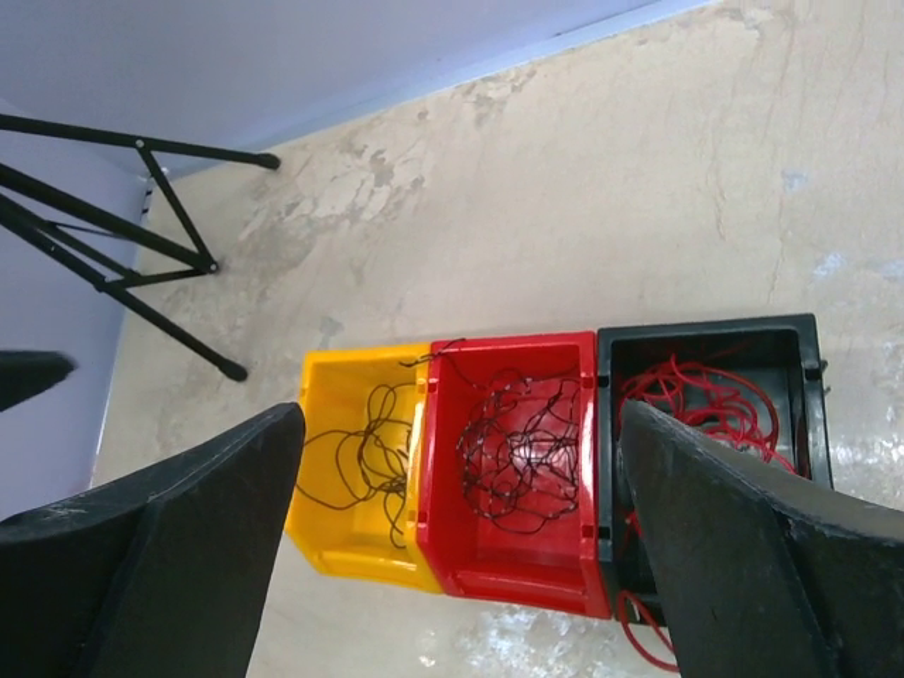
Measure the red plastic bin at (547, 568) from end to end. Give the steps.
Real span ≈ 17.9 cm
Opposite edges: (500, 338), (515, 602)
Span in pixels = √((515 - 500)² + (602 - 338)²) = 264 px
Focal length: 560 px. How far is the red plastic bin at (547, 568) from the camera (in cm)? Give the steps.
Depth = focal length × real span / span in pixels = 560 × 17.9 / 264 = 38.0 cm
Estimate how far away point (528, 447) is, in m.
0.43
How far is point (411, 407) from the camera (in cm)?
48.5
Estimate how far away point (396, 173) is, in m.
0.57
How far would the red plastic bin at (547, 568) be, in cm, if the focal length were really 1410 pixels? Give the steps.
Depth = focal length × real span / span in pixels = 1410 × 17.9 / 264 = 95.6 cm
